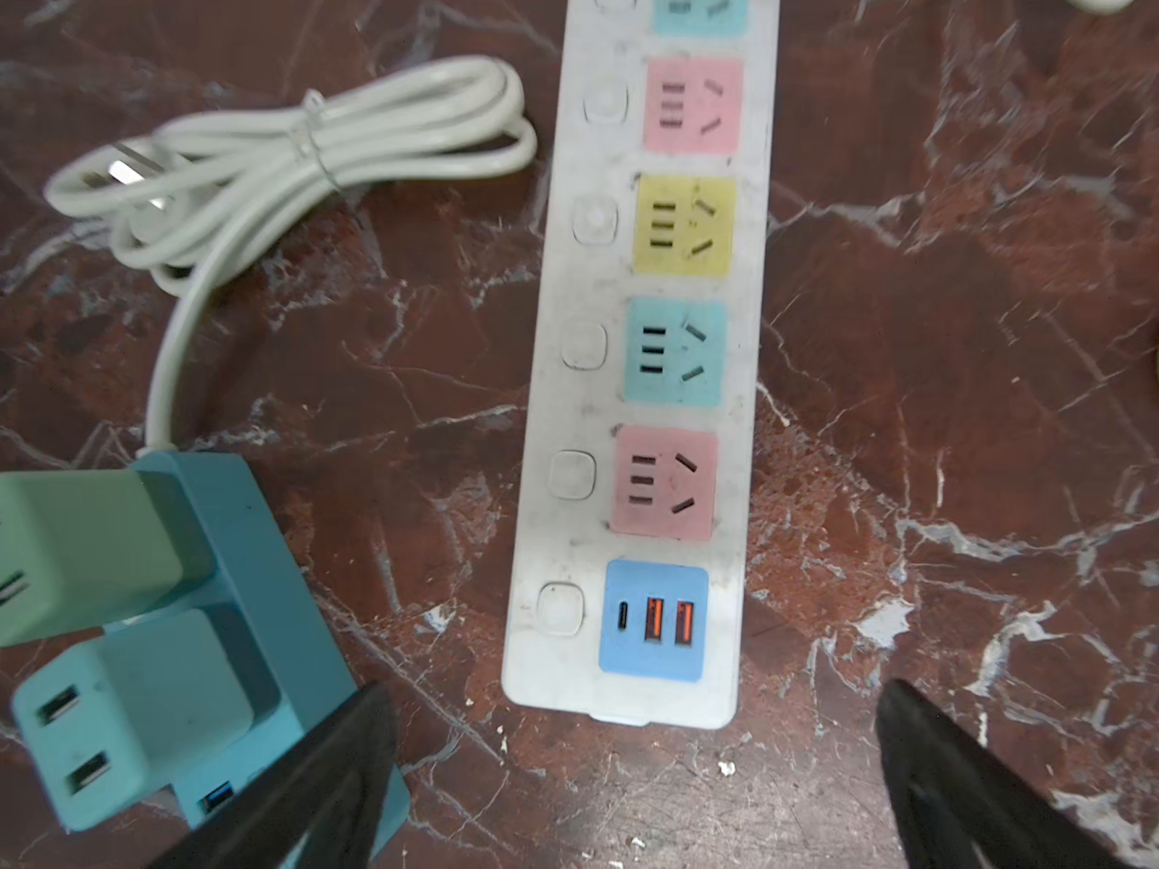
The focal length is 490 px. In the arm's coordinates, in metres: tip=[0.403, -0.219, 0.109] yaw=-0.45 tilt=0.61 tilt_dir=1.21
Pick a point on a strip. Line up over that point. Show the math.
Strip: pixel (643, 376)
Where the gripper would land: (646, 627)
Offset right in the image ≈ 0.000 m
Offset up in the image ≈ 0.079 m
Image right, in the arm's axes = (cos(yaw), sin(yaw)) = (cos(-0.45), sin(-0.45)) = (0.900, -0.435)
Image up, in the arm's axes = (-sin(yaw), cos(yaw)) = (0.435, 0.900)
Move = offset right × image right + offset up × image up = 0.000 × (0.900, -0.435) + 0.079 × (0.435, 0.900) = (0.034, 0.071) m
Goal = tip + move = (0.403, -0.219) + (0.034, 0.071) = (0.437, -0.148) m
Distance to move = √(0.034² + 0.071²) = 0.079 m
Lined up already (within 0.02 m)? 0.079 ≥ 0.02, so no
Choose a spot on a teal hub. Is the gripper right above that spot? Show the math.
Teal hub: pixel (266, 571)
Where the gripper would land: (646, 627)
Offset right in the image ≈ -0.146 m
Offset up in the image ≈ 0.015 m
Image right, in the arm's axes = (cos(yaw), sin(yaw)) = (cos(-0.45), sin(-0.45)) = (0.900, -0.435)
Image up, in the arm's axes = (-sin(yaw), cos(yaw)) = (0.435, 0.900)
Move = offset right × image right + offset up × image up = -0.146 × (0.900, -0.435) + 0.015 × (0.435, 0.900) = (-0.125, 0.077) m
Goal = tip + move = (0.403, -0.219) + (-0.125, 0.077) = (0.278, -0.142) m
Distance to move = √((-0.125)² + 0.077²) = 0.147 m
Lined up (within 0.02 m)? 0.147 ≥ 0.02, so no
